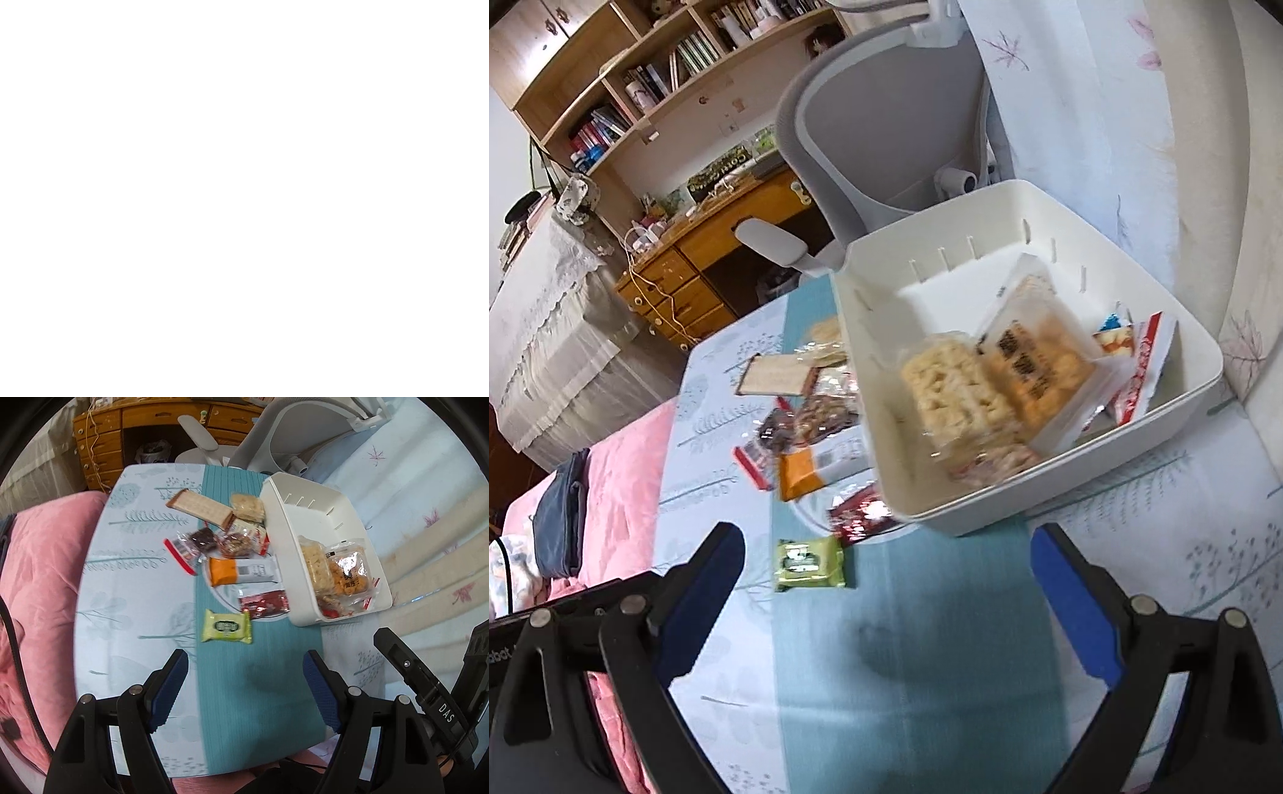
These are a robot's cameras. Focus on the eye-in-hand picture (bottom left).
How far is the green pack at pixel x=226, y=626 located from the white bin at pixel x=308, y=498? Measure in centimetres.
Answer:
Best guess: 37.5cm.
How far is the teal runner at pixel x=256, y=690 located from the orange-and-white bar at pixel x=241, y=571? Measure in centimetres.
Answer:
Best guess: 18.9cm.
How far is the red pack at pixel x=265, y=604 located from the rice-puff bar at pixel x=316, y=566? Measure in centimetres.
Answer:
Best guess: 10.7cm.
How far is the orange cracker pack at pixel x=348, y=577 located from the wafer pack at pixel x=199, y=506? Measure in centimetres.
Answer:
Best guess: 30.9cm.
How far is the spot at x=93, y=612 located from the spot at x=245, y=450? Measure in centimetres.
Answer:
Best guess: 55.8cm.
